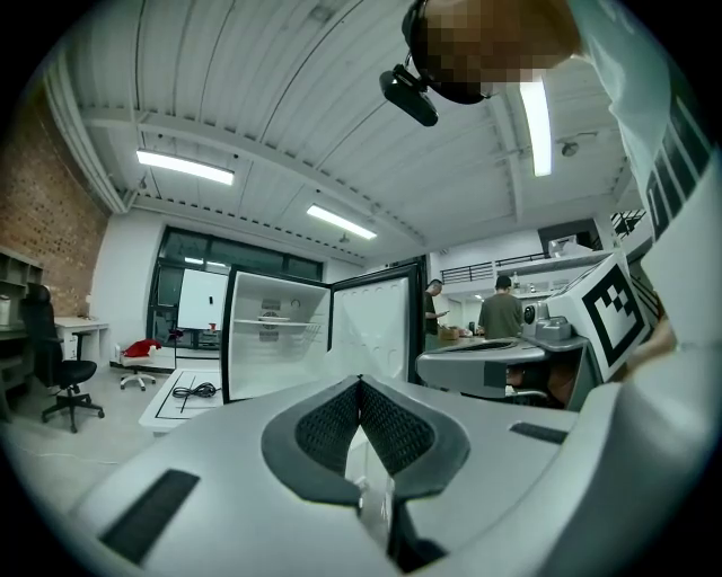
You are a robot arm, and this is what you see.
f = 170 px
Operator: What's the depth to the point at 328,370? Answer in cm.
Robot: 62.6 centimeters
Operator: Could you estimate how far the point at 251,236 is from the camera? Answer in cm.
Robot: 298.8 centimeters
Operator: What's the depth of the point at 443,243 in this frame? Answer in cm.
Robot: 327.2 centimeters
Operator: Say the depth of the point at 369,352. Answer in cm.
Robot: 51.2 centimeters
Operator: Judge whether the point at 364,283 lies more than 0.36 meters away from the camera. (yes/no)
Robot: Yes
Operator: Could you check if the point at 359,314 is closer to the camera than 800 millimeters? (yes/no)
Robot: Yes
